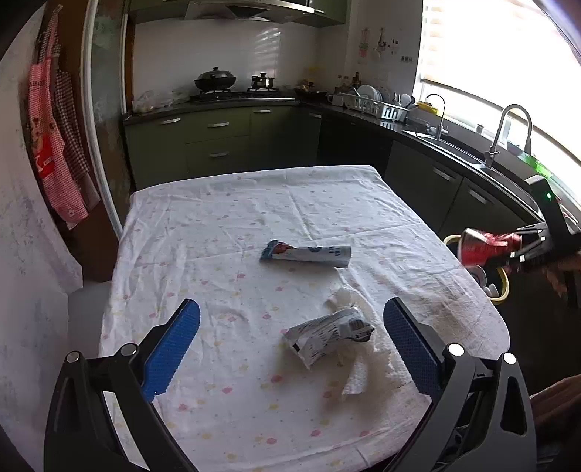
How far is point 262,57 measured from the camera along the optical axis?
1.519 m

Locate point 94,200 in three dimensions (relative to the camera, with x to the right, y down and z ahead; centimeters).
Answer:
(-85.8, -16.0, 71.7)

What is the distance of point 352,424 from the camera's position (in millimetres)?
155

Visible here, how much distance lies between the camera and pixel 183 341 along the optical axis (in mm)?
86

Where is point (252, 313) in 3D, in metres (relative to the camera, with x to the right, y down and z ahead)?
(-0.043, 0.089, 0.249)

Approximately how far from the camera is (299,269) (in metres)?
0.309

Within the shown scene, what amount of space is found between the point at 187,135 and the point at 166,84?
639 millimetres

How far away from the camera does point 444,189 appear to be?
77.6 cm

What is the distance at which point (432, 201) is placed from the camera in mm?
845

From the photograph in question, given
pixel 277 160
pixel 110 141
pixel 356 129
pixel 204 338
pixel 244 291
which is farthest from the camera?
pixel 277 160

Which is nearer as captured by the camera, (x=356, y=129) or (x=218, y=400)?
(x=218, y=400)

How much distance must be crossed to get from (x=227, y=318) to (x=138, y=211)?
0.951 feet

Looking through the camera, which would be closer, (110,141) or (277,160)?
(110,141)

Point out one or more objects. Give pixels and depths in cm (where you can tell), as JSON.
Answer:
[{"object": "can", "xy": [481, 247]}, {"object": "white tissue", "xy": [364, 373], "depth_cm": 18.1}, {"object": "crumpled silver wrapper", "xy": [329, 336], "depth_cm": 19.4}, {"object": "yellow-rimmed bin", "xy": [505, 289]}, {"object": "flattened blue-and-white tube", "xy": [305, 251], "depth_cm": 30.3}, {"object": "white tablecloth", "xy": [217, 254], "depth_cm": 31.6}]

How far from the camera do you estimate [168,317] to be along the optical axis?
0.227 metres

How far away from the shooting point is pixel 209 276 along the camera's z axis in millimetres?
285

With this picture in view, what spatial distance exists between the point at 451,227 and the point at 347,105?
1120 millimetres

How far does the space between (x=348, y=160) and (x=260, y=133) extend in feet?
2.142
